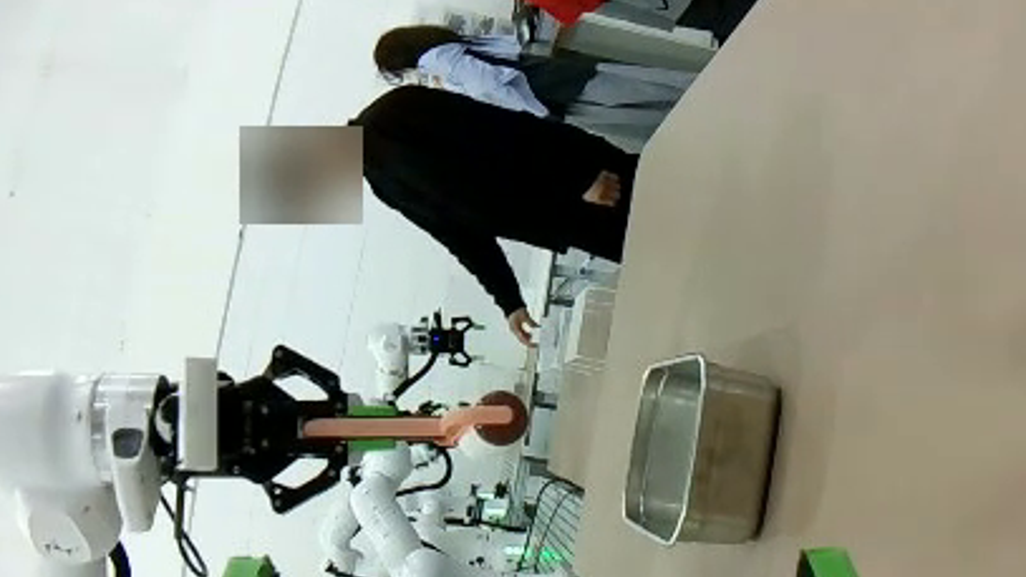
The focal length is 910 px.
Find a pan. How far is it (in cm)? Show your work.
Location: (704, 452)
Edge pixels: (688, 542), (716, 363)
Span in the image = sqrt((716 - 688)^2 + (542 - 363)^2) = 181 px
Real span: about 11.4 cm
Depth = focal length * real span / span in the image = 910 * 11.4 / 181 = 57.3 cm
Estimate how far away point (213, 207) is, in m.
4.514
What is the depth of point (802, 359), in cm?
55.7
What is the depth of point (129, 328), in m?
4.294
